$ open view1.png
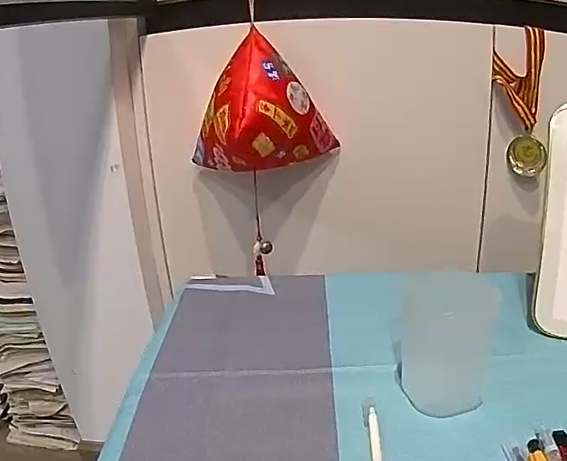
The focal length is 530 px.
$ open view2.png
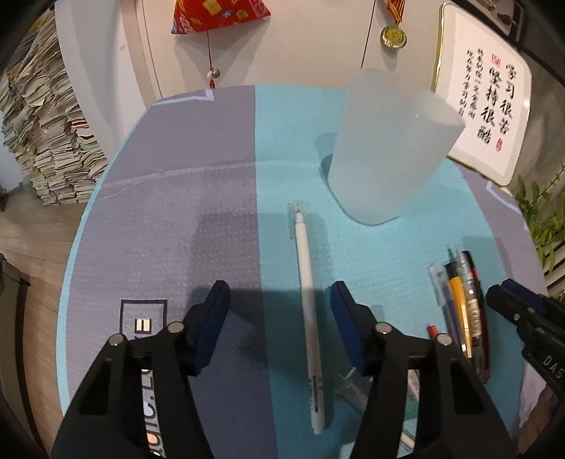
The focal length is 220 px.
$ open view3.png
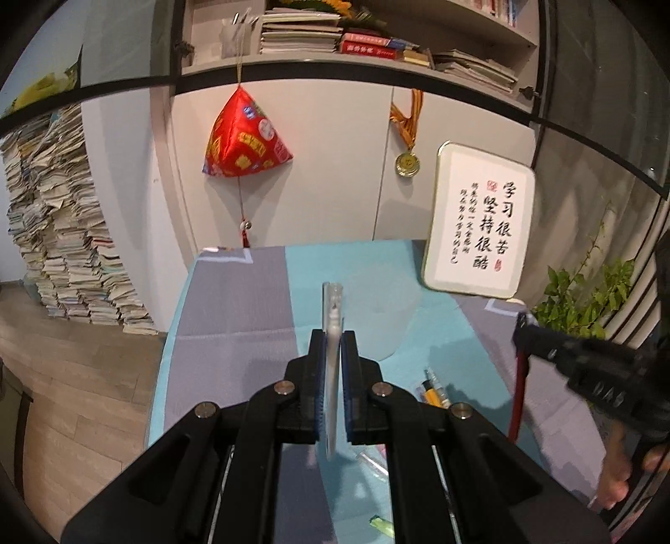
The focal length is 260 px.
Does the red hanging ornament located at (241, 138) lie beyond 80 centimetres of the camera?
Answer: No.
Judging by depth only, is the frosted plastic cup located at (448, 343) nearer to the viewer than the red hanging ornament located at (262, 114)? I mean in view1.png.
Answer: Yes.
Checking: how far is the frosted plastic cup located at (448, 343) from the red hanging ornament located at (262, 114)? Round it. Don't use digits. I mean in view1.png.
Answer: Thirty-eight centimetres.
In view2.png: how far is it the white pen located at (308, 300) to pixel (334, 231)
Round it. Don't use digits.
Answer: Five centimetres.
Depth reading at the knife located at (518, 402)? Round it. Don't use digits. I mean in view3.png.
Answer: Fourteen centimetres.
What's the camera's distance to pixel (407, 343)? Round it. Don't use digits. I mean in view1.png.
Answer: Forty centimetres.
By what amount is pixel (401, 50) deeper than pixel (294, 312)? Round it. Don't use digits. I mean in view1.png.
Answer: Seventeen centimetres.
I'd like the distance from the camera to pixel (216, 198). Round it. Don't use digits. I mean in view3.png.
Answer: Fifty-nine centimetres.
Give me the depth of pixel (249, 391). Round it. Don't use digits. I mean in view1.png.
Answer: Forty-three centimetres.
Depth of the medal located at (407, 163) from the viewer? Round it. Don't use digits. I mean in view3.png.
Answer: Fifty-nine centimetres.
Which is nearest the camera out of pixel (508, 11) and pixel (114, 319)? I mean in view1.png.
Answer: Pixel (508, 11).
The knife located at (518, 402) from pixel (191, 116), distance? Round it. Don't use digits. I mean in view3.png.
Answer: Seventy-two centimetres.
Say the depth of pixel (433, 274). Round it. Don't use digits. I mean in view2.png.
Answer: Fourteen centimetres.
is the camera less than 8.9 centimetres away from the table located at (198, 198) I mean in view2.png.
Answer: No.
